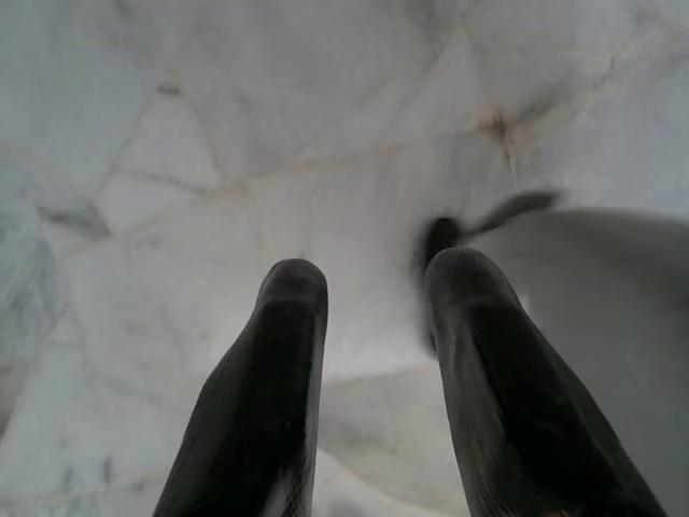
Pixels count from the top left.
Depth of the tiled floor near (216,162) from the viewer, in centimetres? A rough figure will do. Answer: 62 cm
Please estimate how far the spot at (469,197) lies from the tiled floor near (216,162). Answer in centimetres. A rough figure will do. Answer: 36 cm
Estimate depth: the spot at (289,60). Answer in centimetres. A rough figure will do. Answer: 60 cm
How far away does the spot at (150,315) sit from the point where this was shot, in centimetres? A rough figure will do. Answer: 66 cm
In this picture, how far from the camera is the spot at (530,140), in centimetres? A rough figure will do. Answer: 59 cm
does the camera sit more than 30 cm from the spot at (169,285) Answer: yep
